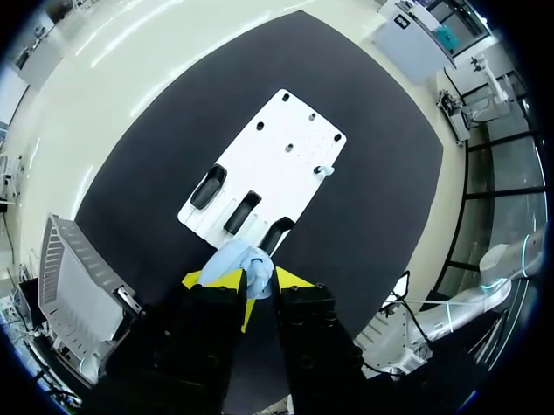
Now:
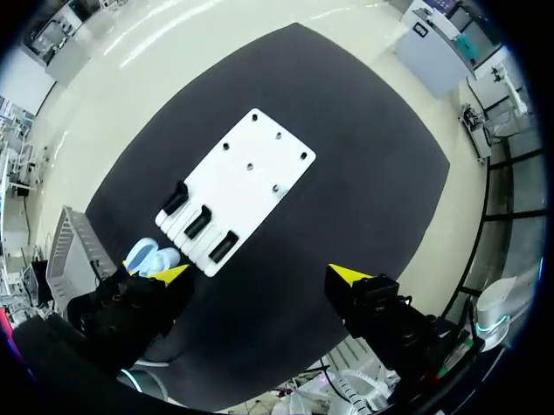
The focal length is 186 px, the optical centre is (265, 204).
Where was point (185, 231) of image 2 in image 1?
[225, 226]
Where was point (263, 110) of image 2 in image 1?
[291, 91]
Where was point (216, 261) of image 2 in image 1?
[268, 254]
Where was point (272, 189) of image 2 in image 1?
[313, 170]
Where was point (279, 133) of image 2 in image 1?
[313, 114]
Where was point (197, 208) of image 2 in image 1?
[232, 197]
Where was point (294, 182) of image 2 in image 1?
[331, 163]
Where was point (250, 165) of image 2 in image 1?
[290, 146]
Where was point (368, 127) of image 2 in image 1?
[381, 112]
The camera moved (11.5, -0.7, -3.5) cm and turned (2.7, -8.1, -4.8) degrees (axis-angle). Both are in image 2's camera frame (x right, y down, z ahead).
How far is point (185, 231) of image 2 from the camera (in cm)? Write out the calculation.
Match in image 1: (225, 226)
Lens distortion: too large to triangulate
Depth ~ 28.7 cm
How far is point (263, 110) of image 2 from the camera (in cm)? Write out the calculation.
Match in image 1: (291, 91)
Lens distortion: too large to triangulate
Depth ~ 34.2 cm
